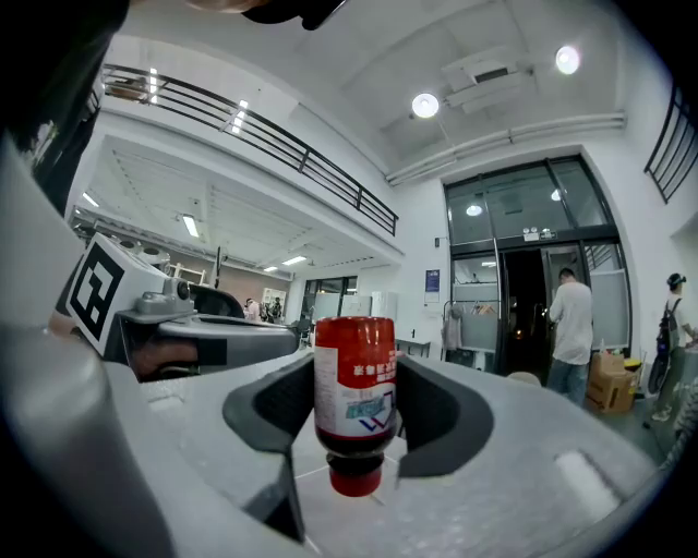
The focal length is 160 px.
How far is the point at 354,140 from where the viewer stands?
317.0cm

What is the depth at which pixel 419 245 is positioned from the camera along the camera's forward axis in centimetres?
355.0

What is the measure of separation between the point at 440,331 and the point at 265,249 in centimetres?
463.5

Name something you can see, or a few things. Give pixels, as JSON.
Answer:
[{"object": "glass door", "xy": [524, 317]}]

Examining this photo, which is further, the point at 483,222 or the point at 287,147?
the point at 483,222

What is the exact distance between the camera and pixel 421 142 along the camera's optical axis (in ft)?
11.883

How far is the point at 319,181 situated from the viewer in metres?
2.521

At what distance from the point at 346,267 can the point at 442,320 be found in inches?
120.91

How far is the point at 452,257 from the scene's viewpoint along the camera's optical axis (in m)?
3.203

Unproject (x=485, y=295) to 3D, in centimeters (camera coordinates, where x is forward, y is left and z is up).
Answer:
(256.9, -245.5, -42.0)

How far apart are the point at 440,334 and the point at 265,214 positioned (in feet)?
12.586

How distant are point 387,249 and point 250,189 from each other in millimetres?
2657

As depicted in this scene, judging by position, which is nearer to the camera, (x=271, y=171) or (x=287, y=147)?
(x=271, y=171)

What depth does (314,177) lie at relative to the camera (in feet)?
8.066

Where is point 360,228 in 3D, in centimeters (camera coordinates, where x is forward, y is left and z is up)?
(281.0, -10.7, 79.4)

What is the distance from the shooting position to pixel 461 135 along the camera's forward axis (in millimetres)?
2916

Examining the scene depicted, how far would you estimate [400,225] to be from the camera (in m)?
4.030

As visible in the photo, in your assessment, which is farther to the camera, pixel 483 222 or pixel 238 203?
pixel 483 222
